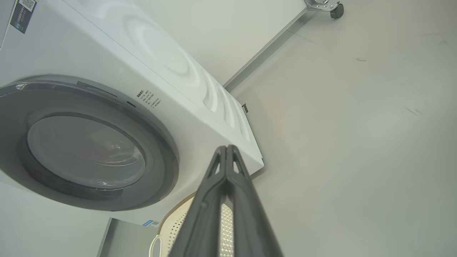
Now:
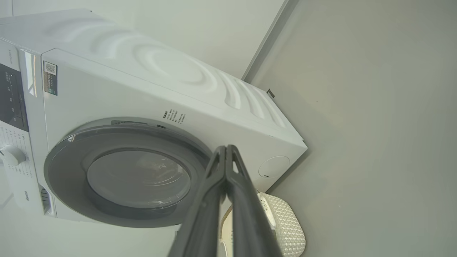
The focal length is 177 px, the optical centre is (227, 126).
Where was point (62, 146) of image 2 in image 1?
[7, 92]
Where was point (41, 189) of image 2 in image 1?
out of view
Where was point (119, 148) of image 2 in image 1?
[75, 113]
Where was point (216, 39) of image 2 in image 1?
[208, 41]
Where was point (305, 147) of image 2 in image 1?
[262, 165]
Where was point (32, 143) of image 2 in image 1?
out of view
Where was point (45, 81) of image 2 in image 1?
[15, 13]
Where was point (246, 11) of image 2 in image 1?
[243, 27]
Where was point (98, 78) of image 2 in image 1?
[79, 32]
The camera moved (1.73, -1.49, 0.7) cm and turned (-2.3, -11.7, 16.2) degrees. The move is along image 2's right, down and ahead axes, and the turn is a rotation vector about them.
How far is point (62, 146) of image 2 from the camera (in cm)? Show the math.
In image 1: (7, 92)
Lens distortion: too large to triangulate
Estimated depth ≈ 36.2 cm
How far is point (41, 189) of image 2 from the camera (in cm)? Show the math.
In image 1: out of view, so can't triangulate
Estimated depth ≈ 46.9 cm
